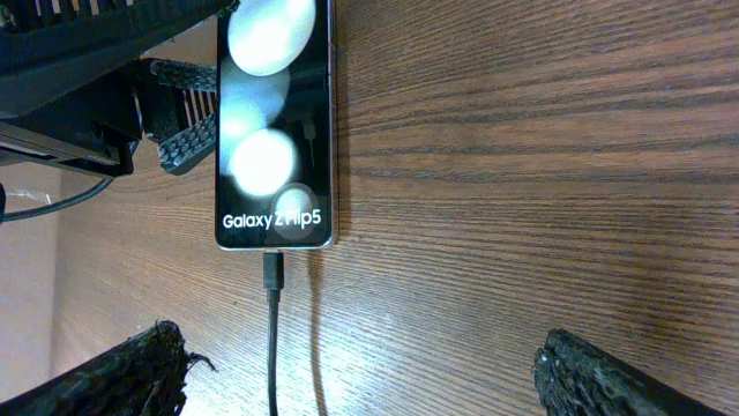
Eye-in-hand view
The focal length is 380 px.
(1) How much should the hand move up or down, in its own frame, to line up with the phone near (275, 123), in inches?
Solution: Up by 1.2 inches.
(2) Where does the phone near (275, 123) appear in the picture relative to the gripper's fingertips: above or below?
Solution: Above.
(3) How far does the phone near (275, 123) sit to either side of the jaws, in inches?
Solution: Left by 1.8 inches.
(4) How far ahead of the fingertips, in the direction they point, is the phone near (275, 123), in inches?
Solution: 4.5 inches.
